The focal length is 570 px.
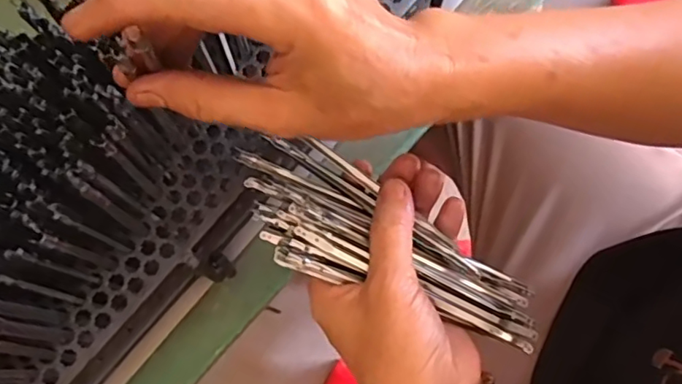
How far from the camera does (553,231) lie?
0.451m

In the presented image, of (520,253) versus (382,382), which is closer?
(382,382)

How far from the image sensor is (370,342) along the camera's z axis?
257mm

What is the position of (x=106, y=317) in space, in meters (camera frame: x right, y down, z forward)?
(-0.121, 0.065, 0.295)

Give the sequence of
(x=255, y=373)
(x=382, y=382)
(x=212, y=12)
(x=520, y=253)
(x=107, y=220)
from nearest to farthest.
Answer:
(x=212, y=12), (x=382, y=382), (x=107, y=220), (x=520, y=253), (x=255, y=373)

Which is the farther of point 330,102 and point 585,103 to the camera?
point 585,103

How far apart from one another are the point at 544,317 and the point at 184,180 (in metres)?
0.290

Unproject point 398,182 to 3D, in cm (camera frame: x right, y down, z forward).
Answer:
(2.9, -0.5, 28.9)

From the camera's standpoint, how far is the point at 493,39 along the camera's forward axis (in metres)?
0.248

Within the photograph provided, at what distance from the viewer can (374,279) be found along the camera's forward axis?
0.866ft

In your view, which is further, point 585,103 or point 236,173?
point 236,173

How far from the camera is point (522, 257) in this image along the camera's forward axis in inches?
17.72

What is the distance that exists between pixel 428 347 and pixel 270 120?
121mm

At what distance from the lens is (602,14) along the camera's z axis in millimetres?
273

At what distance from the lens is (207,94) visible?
0.218 metres

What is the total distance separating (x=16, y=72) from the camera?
25.8cm

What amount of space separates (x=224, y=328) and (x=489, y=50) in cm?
24.2

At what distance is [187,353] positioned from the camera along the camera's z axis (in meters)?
0.366

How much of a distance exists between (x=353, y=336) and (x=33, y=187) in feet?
0.512

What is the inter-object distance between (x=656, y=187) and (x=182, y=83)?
1.232 ft

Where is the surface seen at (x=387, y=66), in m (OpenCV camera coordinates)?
(0.018, -0.048, 0.218)

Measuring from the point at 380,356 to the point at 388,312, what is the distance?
0.020 meters

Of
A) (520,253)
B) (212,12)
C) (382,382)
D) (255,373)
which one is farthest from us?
(255,373)
